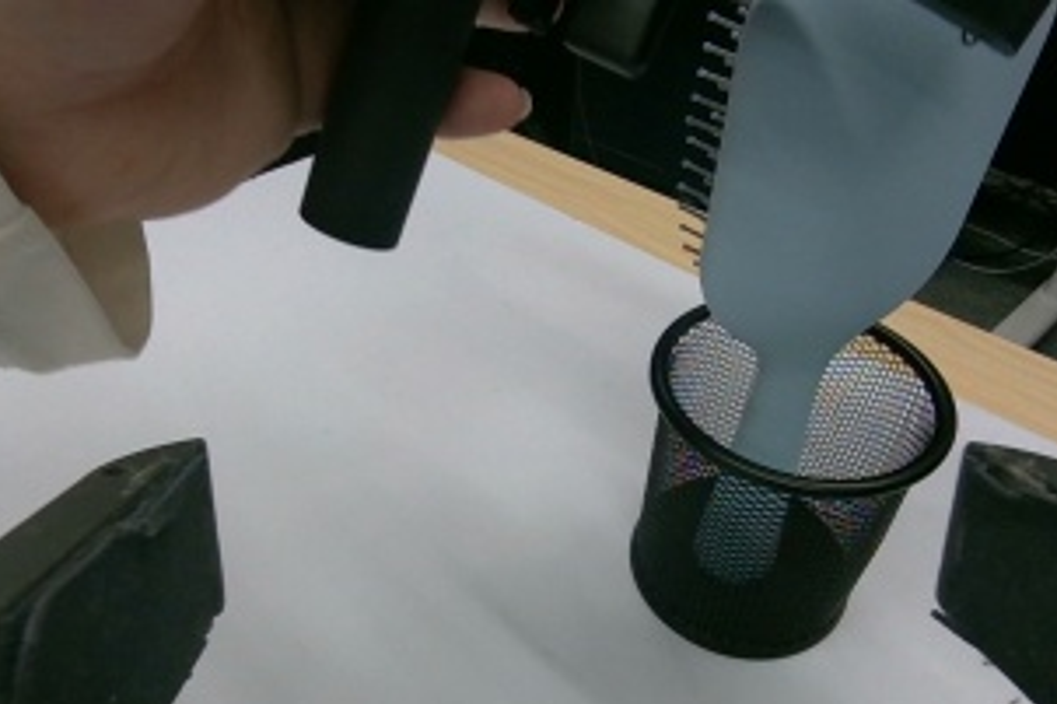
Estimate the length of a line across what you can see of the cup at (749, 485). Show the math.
True size ≈ 7.6 cm
Edges: (649, 473), (899, 503)
Apparent size = sqrt((899 - 649)^2 + (503 - 473)^2) = 252 px
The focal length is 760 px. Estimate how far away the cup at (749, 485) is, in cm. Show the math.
Depth = focal length * true size / apparent size = 760 * 7.6 / 252 = 22.9 cm
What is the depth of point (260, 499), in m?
0.328
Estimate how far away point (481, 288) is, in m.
0.440
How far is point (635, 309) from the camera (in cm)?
42.3
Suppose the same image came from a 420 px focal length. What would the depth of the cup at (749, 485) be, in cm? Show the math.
Depth = focal length * true size / apparent size = 420 * 7.6 / 252 = 12.7 cm
